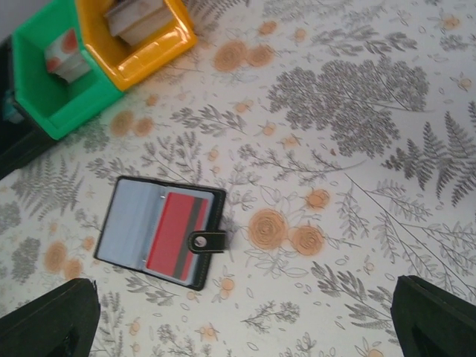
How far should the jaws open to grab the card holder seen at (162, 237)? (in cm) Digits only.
10.3
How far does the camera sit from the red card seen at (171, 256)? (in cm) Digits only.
33.1
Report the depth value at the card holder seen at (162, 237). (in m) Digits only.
0.342
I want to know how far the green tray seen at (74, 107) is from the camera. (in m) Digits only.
0.419
